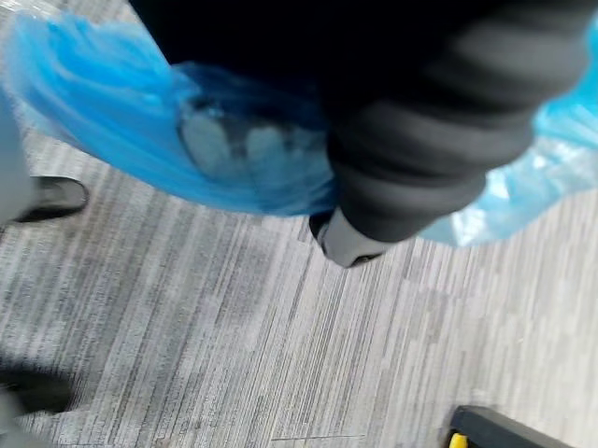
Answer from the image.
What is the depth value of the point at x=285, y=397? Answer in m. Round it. 0.66 m
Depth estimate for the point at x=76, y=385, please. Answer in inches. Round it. 19 in
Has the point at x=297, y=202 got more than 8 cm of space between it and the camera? Yes
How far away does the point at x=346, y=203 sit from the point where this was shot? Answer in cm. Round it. 8 cm
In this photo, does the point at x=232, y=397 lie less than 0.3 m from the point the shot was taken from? No
